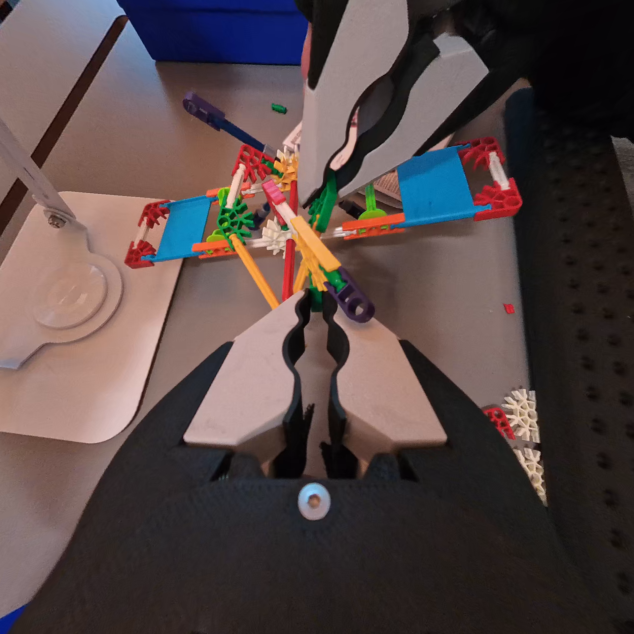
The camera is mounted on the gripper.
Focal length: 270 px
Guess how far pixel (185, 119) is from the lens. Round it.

Around 31 cm.

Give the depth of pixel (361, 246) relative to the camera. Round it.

About 25 cm.

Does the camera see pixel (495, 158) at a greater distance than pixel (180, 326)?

no

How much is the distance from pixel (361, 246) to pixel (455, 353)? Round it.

~13 cm

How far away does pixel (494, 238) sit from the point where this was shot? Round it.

26 cm, roughly.

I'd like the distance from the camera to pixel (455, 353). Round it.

Pixel (455, 353) sits about 22 cm away.

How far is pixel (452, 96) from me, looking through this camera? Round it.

12 cm from the camera.

